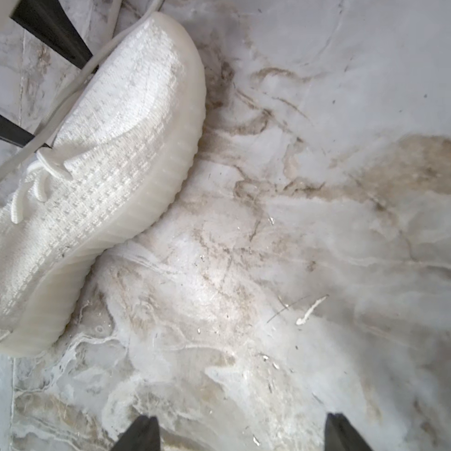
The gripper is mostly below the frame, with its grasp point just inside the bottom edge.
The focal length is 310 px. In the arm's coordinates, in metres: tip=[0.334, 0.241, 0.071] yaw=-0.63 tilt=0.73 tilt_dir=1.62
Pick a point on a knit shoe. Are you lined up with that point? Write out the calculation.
Knit shoe: at (7, 271)
Where the gripper would land if lowered straight down: (300, 382)
Gap right in the picture ≈ -0.151 m
Gap up in the picture ≈ 0.046 m
Picture right, in the arm's axes = (cos(yaw), sin(yaw)) = (cos(-0.63), sin(-0.63)) = (0.808, -0.589)
Picture up, in the arm's axes = (-sin(yaw), cos(yaw)) = (0.589, 0.808)
Move = gap right × picture right + gap up × picture up = -0.151 × (0.808, -0.589) + 0.046 × (0.589, 0.808) = (-0.095, 0.126) m
New position = tip + move = (0.334, 0.241) + (-0.095, 0.126) = (0.239, 0.367) m
Length of the move = √((-0.095)² + 0.126²) = 0.158 m
Lined up (within 0.02 m)? 0.158 ≥ 0.02, so no
